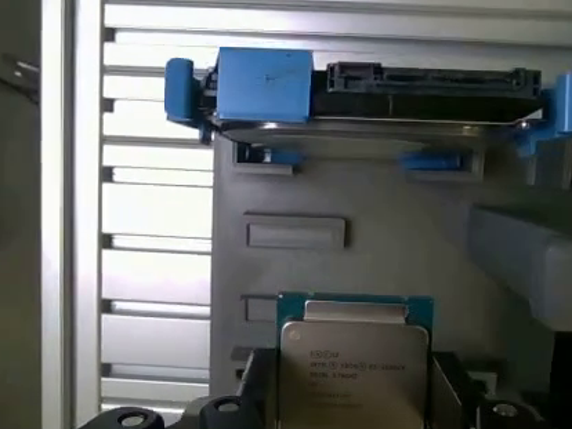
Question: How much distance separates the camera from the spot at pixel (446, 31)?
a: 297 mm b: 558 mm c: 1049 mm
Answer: a

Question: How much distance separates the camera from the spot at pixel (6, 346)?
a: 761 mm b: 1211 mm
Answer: b

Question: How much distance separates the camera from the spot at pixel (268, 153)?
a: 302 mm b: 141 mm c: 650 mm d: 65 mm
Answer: a

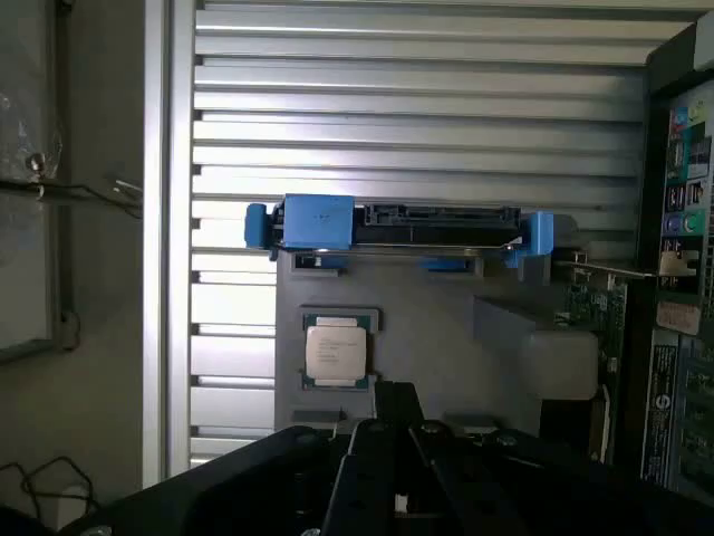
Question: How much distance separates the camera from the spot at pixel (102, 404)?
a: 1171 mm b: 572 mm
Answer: a

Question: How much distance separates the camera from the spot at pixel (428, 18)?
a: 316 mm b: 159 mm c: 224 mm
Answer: a

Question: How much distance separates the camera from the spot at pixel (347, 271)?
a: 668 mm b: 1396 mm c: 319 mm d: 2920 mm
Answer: c

